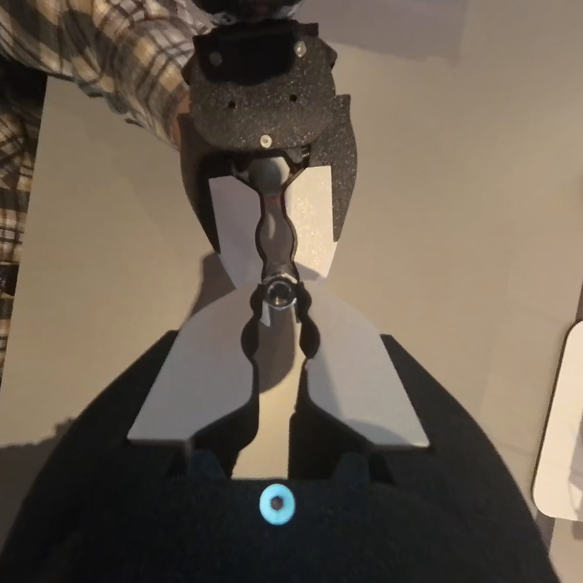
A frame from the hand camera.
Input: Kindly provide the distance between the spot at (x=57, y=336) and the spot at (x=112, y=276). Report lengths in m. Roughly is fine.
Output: ~0.08 m.
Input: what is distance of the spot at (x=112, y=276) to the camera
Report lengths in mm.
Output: ~271 mm.
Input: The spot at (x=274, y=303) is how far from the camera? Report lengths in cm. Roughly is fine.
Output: ~14 cm.
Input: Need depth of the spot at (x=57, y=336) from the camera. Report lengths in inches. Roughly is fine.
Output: ~10 in.
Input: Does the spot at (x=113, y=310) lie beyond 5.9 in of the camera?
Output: Yes.
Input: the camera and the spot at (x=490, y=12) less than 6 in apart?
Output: No.
